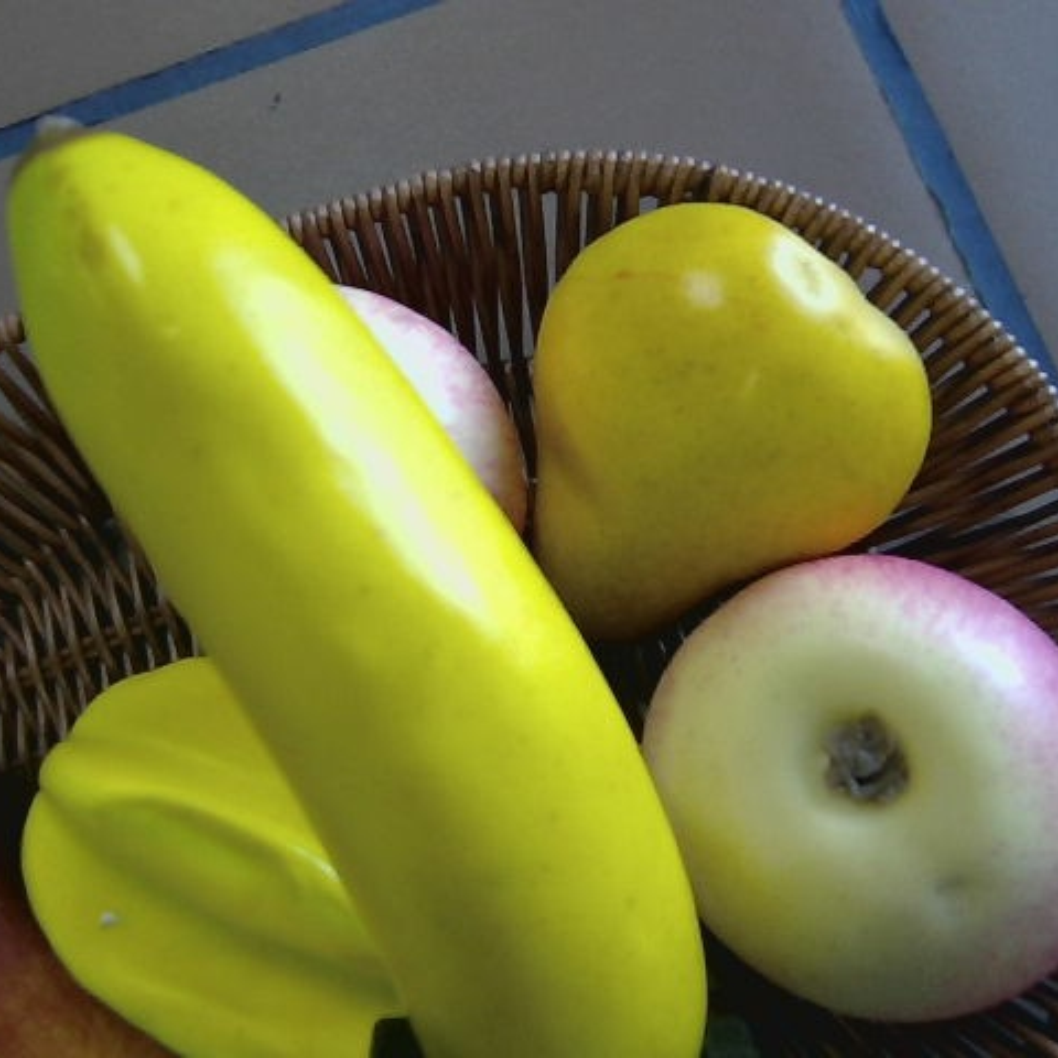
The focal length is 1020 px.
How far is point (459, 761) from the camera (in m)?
0.10
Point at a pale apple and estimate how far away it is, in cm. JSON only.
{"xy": [887, 765], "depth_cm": 16.0}
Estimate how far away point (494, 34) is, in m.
0.28
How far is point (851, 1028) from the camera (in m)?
0.21
